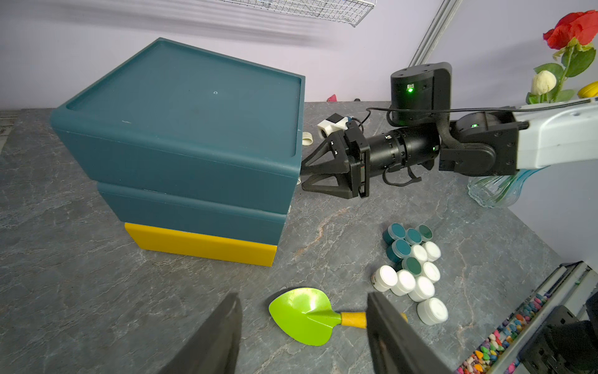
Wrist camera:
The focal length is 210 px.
<question>The green shovel: offset from the fingertips, in the hand frame? [inches]</question>
<answer>Right 0.1in; down 8.6in; forward 5.5in.</answer>
<question>How far forward until the jaws are level with the white can seen at (433, 312)? [inches]</question>
<answer>6.1in.</answer>
<question>What's the remaining forward stroke to the white-lidded can seen at (403, 287)? [inches]</question>
<answer>7.2in.</answer>
<question>Which way is the white can seen at (433, 312) from the fingertips, left or right, and how far? [inches]</question>
<answer>Right 8.5in.</answer>
<question>Tell me whether the white can seen at (433, 312) is above or below the gripper axis in the wrist view, and how far. [inches]</question>
<answer>Down 9.5in.</answer>
<question>left or right of the gripper, the white-lidded can seen at (403, 287)?</question>
<answer>Right.</answer>
